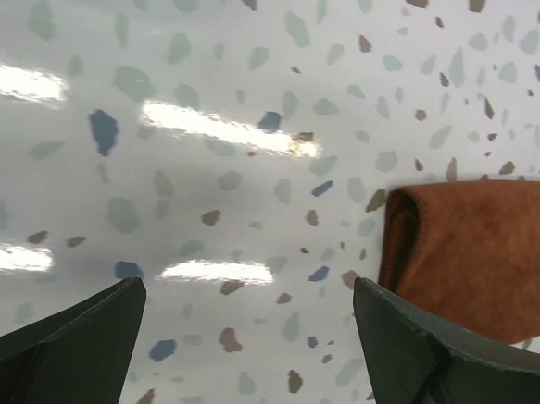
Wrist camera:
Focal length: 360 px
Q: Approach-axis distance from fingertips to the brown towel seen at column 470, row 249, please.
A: The brown towel: 8.9 cm.
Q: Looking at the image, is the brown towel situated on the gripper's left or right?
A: Going by the photo, right.
